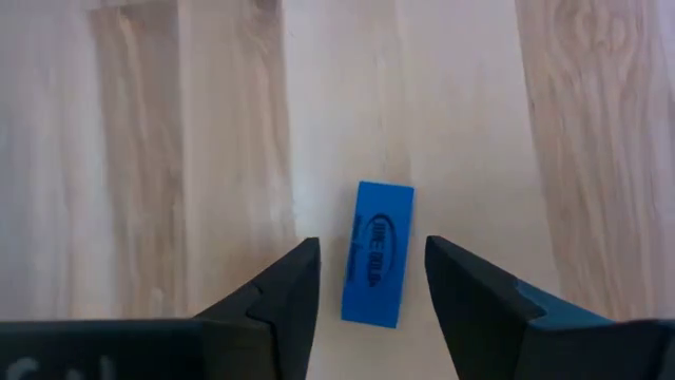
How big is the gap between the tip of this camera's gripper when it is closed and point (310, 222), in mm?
29

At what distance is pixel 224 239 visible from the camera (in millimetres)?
130

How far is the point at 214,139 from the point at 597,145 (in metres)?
0.141

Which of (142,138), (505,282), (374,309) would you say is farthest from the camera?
(142,138)

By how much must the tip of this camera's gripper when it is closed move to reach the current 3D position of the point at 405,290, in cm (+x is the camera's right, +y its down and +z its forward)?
(1.3, 1.6, 1.3)

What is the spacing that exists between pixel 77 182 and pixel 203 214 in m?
0.056

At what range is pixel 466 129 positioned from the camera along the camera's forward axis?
124mm

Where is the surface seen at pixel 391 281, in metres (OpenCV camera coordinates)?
(0.017, 0.030, 0.115)

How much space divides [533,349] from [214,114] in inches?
4.98

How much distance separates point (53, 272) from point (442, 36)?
179 mm

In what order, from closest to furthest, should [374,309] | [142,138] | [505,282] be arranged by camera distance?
[505,282], [374,309], [142,138]

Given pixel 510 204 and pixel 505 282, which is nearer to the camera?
pixel 505 282

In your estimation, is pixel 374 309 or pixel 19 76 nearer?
pixel 374 309

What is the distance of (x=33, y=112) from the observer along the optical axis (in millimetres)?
142

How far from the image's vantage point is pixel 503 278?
7.6 centimetres

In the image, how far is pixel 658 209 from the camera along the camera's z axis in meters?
0.116

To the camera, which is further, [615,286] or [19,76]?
[19,76]

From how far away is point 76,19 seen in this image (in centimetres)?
14.3

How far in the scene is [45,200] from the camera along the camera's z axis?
13.9cm

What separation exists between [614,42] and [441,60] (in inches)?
2.40

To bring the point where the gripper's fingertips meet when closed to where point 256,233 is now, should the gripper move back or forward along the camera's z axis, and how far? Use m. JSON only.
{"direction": "forward", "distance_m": 0.020}

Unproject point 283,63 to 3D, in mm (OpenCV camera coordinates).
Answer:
(-22, -50, 133)

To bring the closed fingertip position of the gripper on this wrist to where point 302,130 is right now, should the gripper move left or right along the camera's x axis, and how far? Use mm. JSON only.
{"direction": "left", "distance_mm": 25}

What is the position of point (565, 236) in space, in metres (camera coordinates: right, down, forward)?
(0.079, 0.015, 0.119)

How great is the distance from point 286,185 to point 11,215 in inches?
4.60

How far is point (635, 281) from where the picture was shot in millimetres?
115

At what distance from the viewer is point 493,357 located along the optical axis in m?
0.068
